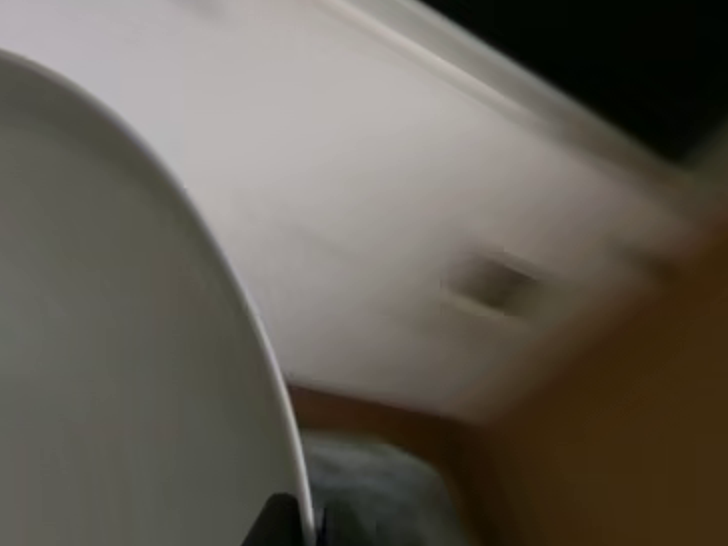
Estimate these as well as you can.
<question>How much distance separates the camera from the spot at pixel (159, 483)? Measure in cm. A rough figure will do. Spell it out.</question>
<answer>Ten centimetres</answer>
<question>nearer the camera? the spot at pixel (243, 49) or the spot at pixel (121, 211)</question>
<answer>The spot at pixel (121, 211)</answer>
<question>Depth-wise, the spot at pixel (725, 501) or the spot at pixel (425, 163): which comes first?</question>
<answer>The spot at pixel (425, 163)</answer>
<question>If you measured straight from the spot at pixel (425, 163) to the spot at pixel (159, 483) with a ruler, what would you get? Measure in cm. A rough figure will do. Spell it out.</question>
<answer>Forty-eight centimetres</answer>
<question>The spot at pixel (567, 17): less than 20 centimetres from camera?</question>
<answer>No</answer>
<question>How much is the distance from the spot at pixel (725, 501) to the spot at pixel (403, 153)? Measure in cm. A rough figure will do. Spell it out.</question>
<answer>Forty-six centimetres</answer>
